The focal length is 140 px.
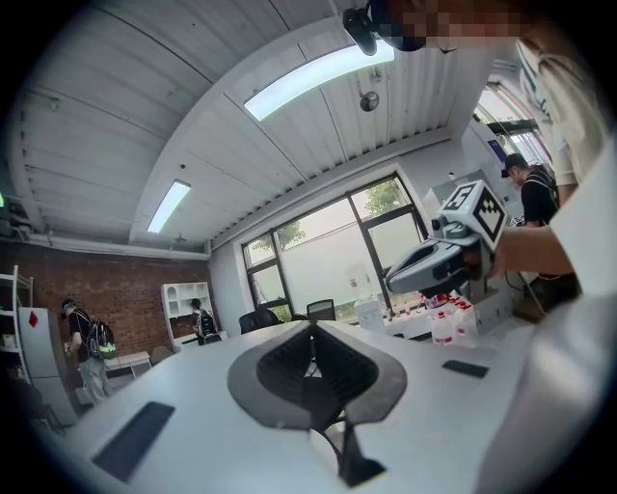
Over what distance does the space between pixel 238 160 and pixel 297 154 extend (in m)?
0.775

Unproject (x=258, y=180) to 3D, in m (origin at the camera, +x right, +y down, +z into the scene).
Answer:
(-0.819, -1.063, 2.017)

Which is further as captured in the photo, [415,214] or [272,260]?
[272,260]

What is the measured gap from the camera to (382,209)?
236.1cm

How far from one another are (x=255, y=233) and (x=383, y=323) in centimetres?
288.3

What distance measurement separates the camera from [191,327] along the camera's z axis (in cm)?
235.2

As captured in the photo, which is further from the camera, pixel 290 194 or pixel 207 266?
pixel 207 266

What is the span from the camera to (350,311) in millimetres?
2442

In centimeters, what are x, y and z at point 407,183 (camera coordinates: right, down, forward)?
(154.1, -109.4, 201.4)

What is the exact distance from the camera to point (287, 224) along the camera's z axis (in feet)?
9.800

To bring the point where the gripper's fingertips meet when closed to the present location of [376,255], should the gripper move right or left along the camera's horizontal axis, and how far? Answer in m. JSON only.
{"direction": "right", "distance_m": 1.038}

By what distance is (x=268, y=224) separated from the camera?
283.5 centimetres

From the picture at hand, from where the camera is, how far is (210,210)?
2.231 metres

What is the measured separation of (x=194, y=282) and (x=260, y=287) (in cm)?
167.1

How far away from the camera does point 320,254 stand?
2.717m

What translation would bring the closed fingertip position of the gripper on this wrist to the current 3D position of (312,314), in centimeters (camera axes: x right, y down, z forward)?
(-0.7, 95.1, 209.1)

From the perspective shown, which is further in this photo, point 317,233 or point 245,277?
point 245,277

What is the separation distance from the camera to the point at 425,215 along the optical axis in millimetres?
1837

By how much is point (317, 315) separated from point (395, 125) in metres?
3.092

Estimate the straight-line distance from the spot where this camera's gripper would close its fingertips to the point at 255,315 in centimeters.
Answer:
121.5

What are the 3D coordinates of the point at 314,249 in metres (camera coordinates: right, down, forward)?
(0.039, -0.024, 2.763)

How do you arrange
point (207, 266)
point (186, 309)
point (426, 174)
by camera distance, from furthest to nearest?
point (207, 266) > point (186, 309) > point (426, 174)

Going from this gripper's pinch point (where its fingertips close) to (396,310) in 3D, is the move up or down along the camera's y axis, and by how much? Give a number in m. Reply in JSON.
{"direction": "down", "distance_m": 0.864}

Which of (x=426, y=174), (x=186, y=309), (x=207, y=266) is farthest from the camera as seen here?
(x=207, y=266)

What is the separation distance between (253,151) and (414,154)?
2473mm

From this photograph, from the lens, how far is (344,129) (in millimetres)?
1529

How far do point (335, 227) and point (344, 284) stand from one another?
3.428 ft
